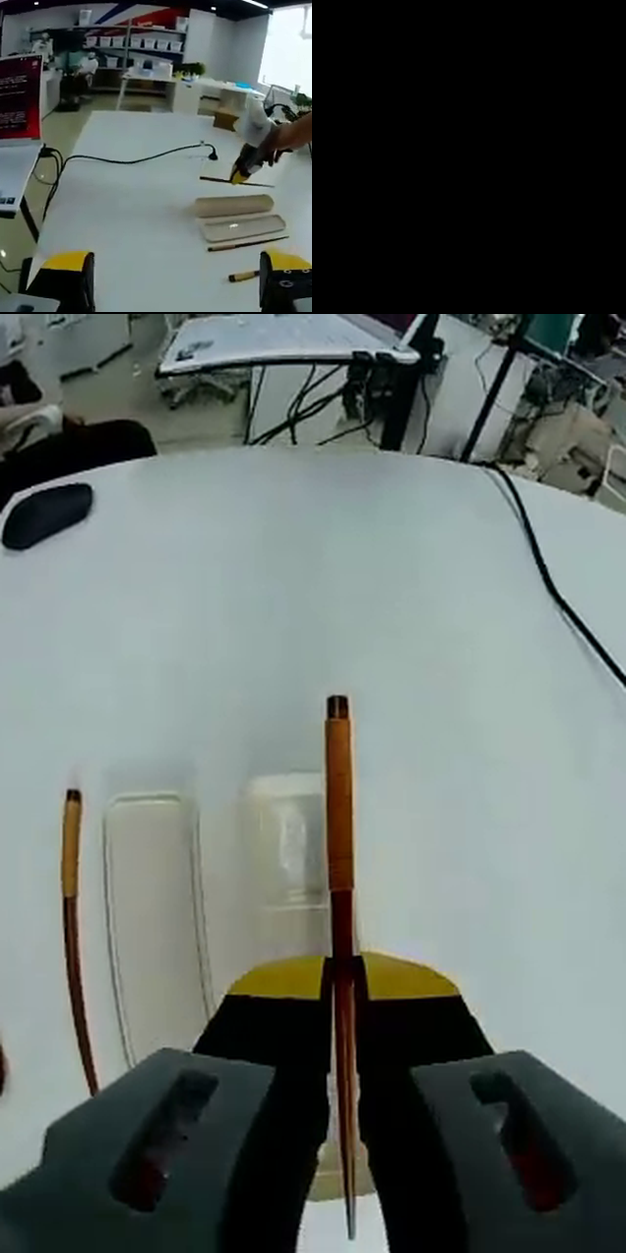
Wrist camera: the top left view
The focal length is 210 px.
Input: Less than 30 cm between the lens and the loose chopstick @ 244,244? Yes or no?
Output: No
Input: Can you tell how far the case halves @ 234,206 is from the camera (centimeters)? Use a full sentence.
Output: The depth of the case halves @ 234,206 is 51 cm.
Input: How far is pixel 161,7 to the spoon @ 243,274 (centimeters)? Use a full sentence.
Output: The distance of pixel 161,7 from the spoon @ 243,274 is about 632 cm.
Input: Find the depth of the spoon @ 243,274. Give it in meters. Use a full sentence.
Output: Along the camera's viewing axis, the spoon @ 243,274 is 0.34 m out.
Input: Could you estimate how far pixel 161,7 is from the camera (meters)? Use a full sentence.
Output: Along the camera's viewing axis, pixel 161,7 is 4.83 m out.
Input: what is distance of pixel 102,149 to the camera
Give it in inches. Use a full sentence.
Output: The distance between the lens and pixel 102,149 is 31 in.
